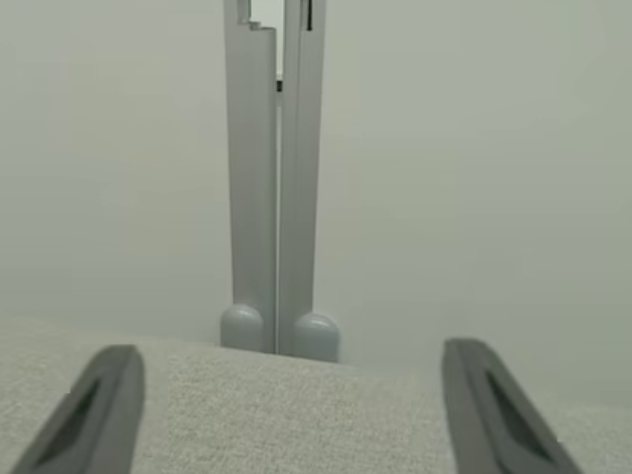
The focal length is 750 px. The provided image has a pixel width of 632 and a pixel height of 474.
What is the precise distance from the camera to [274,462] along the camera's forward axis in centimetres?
24.3

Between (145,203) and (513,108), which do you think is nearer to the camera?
(513,108)

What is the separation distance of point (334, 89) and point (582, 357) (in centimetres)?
28.0

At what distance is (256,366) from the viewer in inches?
12.32

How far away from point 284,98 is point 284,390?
33.3 cm

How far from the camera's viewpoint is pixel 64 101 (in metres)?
0.63

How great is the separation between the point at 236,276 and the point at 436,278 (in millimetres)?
169

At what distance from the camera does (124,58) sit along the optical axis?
1.974 ft

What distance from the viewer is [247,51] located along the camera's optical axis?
0.58 metres

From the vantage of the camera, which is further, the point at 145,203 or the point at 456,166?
the point at 145,203

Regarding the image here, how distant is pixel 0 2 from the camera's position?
61.1 cm

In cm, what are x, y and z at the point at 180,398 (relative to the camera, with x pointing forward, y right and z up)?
(28.0, -5.2, -6.2)

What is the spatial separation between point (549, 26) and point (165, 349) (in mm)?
345

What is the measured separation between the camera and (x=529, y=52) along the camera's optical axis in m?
0.53

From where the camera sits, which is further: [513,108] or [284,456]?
[513,108]

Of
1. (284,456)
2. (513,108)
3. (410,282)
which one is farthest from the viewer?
(410,282)

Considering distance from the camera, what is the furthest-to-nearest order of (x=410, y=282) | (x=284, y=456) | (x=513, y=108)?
(x=410, y=282) → (x=513, y=108) → (x=284, y=456)

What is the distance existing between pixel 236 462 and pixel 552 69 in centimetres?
38.9

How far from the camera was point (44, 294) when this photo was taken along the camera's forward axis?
2.294 ft

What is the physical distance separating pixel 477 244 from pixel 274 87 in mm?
194

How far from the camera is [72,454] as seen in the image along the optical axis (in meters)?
0.08

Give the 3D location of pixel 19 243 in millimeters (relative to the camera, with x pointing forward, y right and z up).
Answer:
(687, -278, -7)

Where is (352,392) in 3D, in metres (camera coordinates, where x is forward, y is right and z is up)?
(0.295, 0.014, -0.062)
